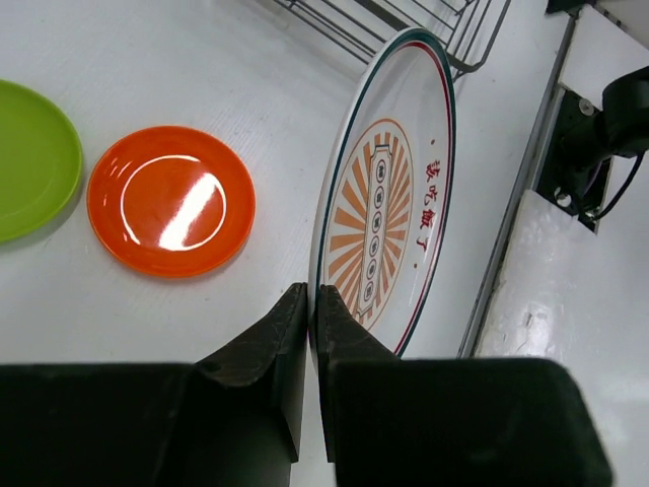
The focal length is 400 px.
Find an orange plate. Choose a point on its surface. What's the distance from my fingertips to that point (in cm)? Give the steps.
Where the fingertips would meet: pixel (311, 292), depth ≈ 14.9 cm
Orange plate: pixel (172, 193), depth ≈ 38.4 cm
Forward = object depth − fingertip depth = 38.4 − 14.9 = 23.5 cm
Right of the fingertips ≈ -14.4 cm
Down from the fingertips ≈ -7.0 cm
Straight-line distance = √(forward² + right² + down²) = √(23.5² + (-14.4)² + (-7.0)²) = 28.4 cm
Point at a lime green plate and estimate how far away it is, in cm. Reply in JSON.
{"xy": [42, 156], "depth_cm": 35.5}
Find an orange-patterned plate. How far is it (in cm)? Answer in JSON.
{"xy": [381, 215], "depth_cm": 19.6}
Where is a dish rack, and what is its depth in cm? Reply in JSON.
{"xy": [359, 25], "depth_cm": 50.3}
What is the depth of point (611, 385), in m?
0.514
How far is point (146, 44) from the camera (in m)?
0.414
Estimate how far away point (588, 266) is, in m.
0.545
